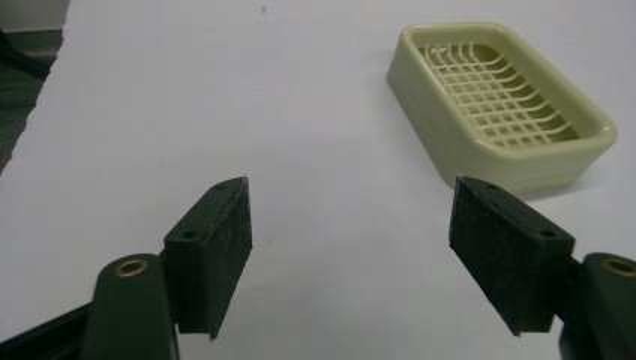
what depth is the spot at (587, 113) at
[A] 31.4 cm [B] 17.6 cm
B
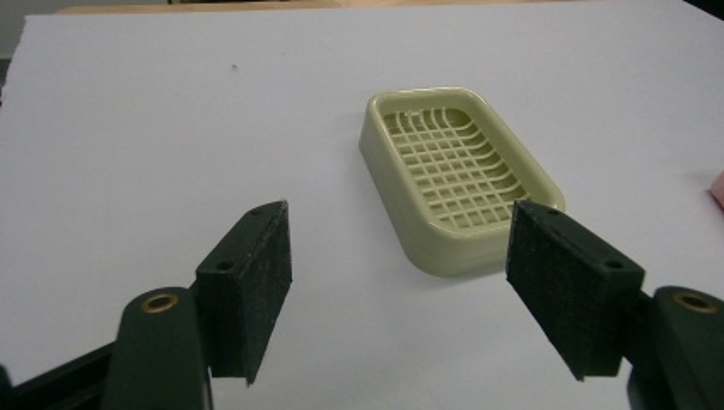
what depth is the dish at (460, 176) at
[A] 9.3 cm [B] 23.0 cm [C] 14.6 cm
B
